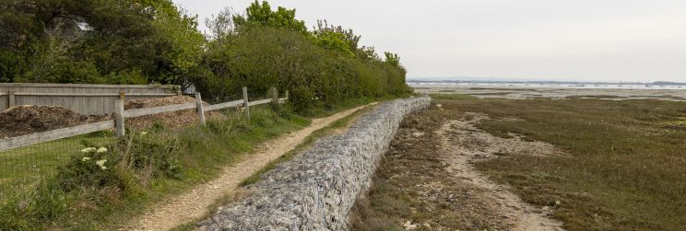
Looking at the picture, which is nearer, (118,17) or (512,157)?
(512,157)

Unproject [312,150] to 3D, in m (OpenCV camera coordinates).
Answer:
(-0.69, 0.80, 10.53)

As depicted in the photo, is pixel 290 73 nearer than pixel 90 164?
No

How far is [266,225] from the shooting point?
501 centimetres

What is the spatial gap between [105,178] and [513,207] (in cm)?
893

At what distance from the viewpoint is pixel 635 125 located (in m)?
28.7

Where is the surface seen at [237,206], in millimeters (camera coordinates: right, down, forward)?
(-1451, 1262, 6433)

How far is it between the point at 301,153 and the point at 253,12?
43527 millimetres

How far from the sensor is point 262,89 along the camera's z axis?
861 inches

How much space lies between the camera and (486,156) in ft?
58.2

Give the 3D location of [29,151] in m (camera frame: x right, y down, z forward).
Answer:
(-6.55, 0.75, 9.95)

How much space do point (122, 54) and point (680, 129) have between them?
31.0 metres

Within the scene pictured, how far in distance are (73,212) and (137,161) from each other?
2252 mm

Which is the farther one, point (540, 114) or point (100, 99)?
point (540, 114)

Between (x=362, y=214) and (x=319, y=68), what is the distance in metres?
16.2

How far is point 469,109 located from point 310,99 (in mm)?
23890

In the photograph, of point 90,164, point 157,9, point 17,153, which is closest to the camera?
point 90,164

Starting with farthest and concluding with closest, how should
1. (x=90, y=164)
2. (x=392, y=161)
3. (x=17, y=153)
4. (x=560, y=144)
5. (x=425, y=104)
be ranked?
(x=425, y=104) > (x=560, y=144) > (x=392, y=161) > (x=17, y=153) > (x=90, y=164)

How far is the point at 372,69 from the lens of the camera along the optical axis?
42266 millimetres

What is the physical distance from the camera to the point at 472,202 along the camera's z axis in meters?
11.5

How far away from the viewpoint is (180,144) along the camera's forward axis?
9.51m

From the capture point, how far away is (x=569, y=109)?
4198cm

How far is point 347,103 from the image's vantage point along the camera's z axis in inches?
1178
